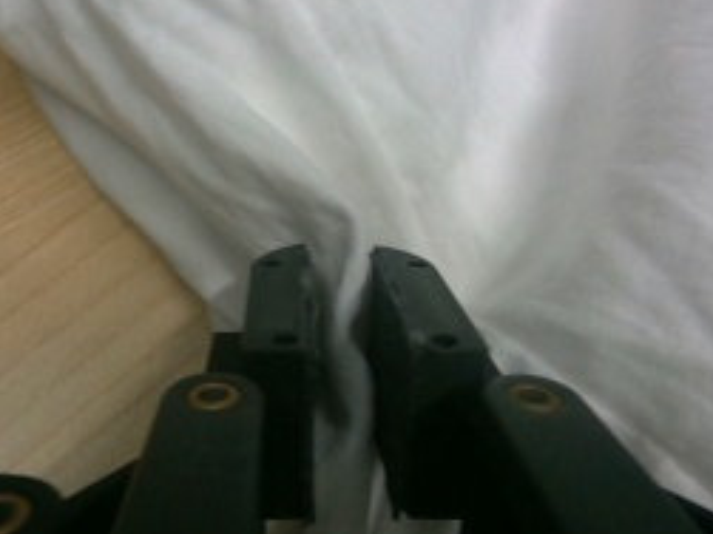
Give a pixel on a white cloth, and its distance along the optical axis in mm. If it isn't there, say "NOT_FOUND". [558, 112], 158 millimetres
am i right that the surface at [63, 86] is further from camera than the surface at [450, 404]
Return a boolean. true
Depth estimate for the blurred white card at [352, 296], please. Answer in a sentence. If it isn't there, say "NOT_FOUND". NOT_FOUND
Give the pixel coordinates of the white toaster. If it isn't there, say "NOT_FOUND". NOT_FOUND
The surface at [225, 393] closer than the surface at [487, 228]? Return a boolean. true
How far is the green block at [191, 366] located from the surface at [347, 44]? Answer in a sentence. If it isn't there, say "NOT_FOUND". NOT_FOUND
